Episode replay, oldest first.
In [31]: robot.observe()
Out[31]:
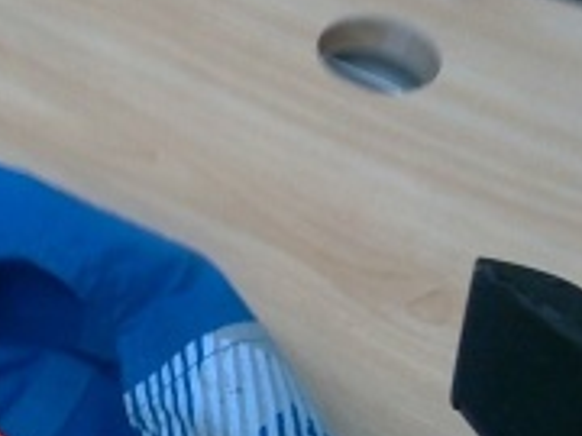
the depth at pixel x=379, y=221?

Pixel x=379, y=221 sits about 24.4 cm away.

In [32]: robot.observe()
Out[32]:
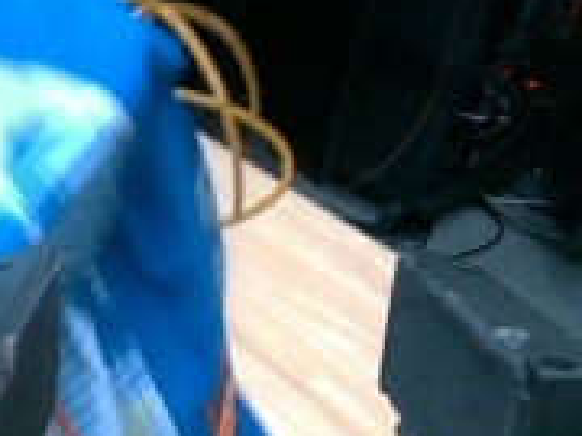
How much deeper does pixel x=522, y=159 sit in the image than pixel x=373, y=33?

It's 47.3 cm deeper.

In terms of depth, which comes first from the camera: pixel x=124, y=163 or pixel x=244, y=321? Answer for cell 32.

Pixel x=124, y=163 is in front.

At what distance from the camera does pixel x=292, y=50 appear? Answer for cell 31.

The depth is 29.8 cm.

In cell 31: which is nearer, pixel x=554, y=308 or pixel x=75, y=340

Should be pixel x=554, y=308.

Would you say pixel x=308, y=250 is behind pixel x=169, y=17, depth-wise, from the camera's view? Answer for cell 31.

No

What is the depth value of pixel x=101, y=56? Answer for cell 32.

Maybe 15.9 cm.

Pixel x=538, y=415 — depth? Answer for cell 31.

Roughly 8.8 cm from the viewpoint.

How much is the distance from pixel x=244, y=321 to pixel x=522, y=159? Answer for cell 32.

Looks like 183.1 cm.

